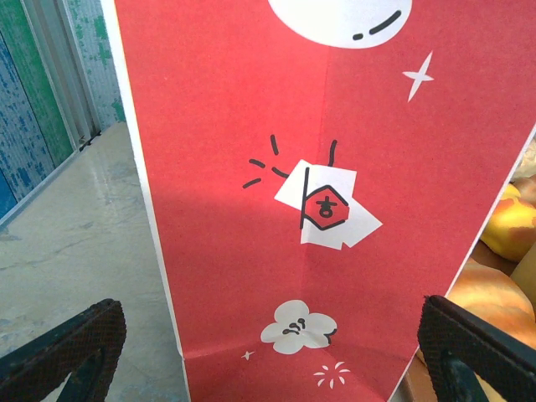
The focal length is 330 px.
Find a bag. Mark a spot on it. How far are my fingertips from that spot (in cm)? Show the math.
Where the fingertips would meet: pixel (271, 314), depth ≈ 9.5 cm
Bag: pixel (251, 251), depth ≈ 12.0 cm
Ahead = object depth − fingertip depth = 12.0 − 9.5 = 2.5 cm
Right of the fingertips ≈ -0.7 cm
Down from the fingertips ≈ -1.5 cm
Total distance = √(ahead² + right² + down²) = √(2.5² + (-0.7)² + (-1.5)²) = 3.0 cm
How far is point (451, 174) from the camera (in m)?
0.096
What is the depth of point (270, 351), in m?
0.158
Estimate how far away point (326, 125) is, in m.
0.100
